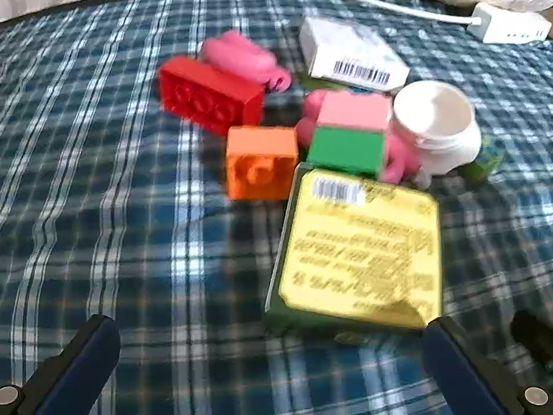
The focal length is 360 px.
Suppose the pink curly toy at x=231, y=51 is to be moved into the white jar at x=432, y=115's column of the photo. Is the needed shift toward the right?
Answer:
Yes
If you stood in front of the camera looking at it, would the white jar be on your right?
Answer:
No
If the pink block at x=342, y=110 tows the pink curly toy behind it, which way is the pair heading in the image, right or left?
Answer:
Right
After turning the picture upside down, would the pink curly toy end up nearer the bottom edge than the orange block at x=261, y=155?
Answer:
Yes
